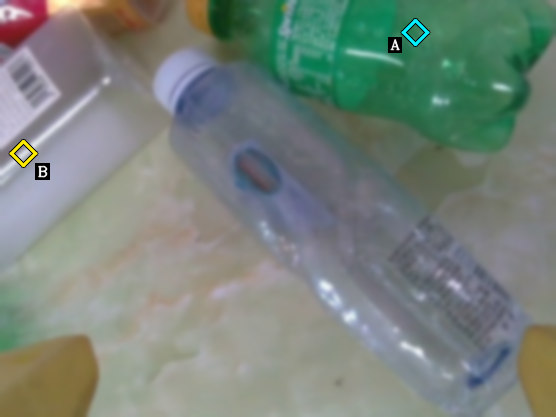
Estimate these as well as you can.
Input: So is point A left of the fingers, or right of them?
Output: right
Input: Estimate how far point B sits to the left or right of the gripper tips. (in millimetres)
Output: left: 118
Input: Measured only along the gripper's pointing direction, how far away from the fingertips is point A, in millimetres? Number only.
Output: 91
